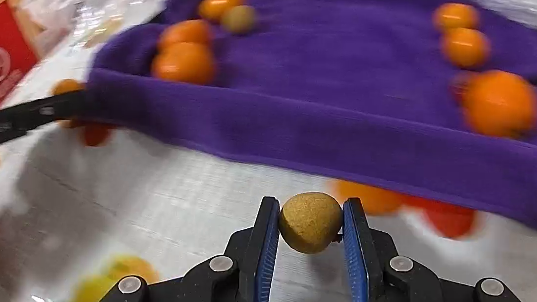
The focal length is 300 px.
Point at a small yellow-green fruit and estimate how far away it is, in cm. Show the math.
Position in the image: (311, 217)
Endpoints: (287, 243), (333, 198)
Span in the image = √((333 - 287)² + (243 - 198)²) = 64 px
True span ≈ 2.5 cm
Distance = focal length × true span / span in the image = 300 × 2.5 / 64 = 11.7 cm
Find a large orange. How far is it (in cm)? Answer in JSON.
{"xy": [500, 102], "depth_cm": 13.6}
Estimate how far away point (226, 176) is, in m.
0.162
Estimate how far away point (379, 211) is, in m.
0.143
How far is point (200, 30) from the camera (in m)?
0.218
